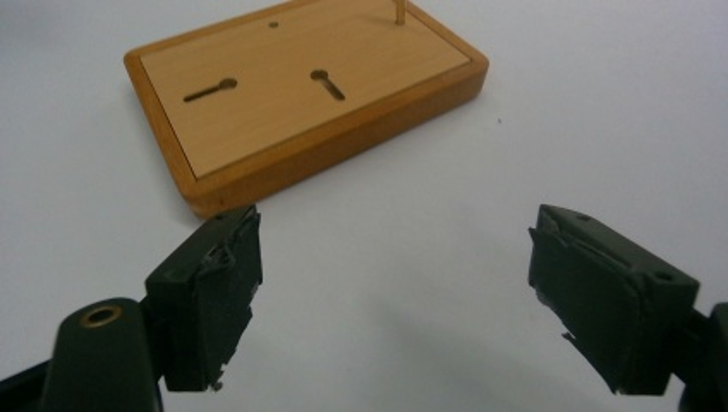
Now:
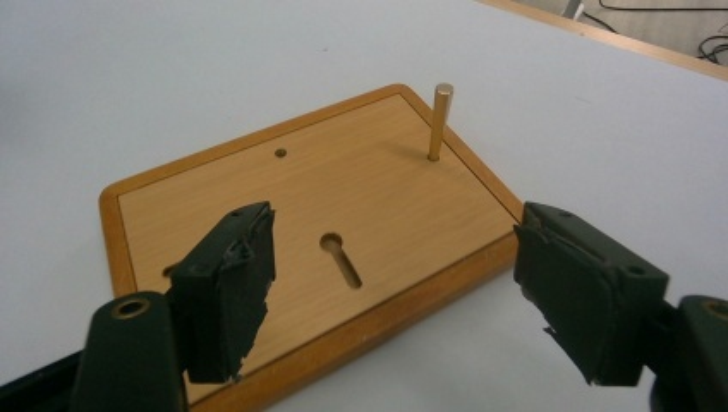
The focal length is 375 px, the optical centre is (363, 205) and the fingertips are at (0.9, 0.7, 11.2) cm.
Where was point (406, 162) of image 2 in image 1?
[377, 26]
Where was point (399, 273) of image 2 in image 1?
[374, 90]
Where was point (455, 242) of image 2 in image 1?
[419, 71]
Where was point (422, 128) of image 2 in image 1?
[390, 4]
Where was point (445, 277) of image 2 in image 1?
[411, 91]
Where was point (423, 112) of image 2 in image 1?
out of view
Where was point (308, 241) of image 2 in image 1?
[300, 75]
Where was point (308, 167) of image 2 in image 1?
[297, 32]
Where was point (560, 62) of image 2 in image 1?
out of view
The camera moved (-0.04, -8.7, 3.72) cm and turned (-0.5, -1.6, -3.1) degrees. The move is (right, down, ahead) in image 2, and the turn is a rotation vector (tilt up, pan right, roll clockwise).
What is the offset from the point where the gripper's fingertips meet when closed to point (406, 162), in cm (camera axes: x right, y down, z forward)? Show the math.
Match in image 1: (377, 26)
Lens distortion: small
With the camera's turn undone = (377, 26) rotated by (0.5, 1.6, 3.1) degrees = (397, 23)
Shift in y = 23 - 162 = -139 px
Pixels from centre = 23 - 205 = -182 px
Depth = (focal length · move down - pixels from centre · move ahead) / shift = (375 · (-8.7) - (-182) · 3.72) / (-139) = (-3262.5 - (-677.04)) / (-139) = -2585.46 / (-139) = 18.6 cm
Right of the camera = (x - centre x) · depth / focal length = (406 - 363) · 18.6 / 375 = 2.1 cm
Down from the camera = (y - centre y) · depth / focal length = (162 - 205) · 18.6 / 375 = -2.1 cm
From the fingertips = (right, down, depth) - fingertips = (2.1, -2.1, 18.6) - (0.9, 0.7, 11.2) = (1.2, -2.8, 7.4) cm
Would closing now pinch that exact spot? no
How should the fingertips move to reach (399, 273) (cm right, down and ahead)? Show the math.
Match in image 1: (374, 90)
Lens distortion: small
With the camera's turn undone = (374, 90) rotated by (0.5, 1.6, 3.1) degrees = (391, 87)
Shift in y = 87 - 273 = -186 px
Pixels from centre = 87 - 205 = -118 px
Depth = (focal length · move down - pixels from centre · move ahead) / shift = (375 · (-8.7) - (-118) · 3.72) / (-186) = (-3262.5 - (-438.96)) / (-186) = -2823.54 / (-186) = 15.2 cm
Right of the camera = (x - centre x) · depth / focal length = (399 - 363) · 15.2 / 375 = 1.5 cm
Down from the camera = (y - centre y) · depth / focal length = (273 - 205) · 15.2 / 375 = 2.8 cm
From the fingertips = (right, down, depth) - fingertips = (1.5, 2.8, 15.2) - (0.9, 0.7, 11.2) = (0.6, 2.1, 4.0) cm
Would closing now pinch that exact spot? no
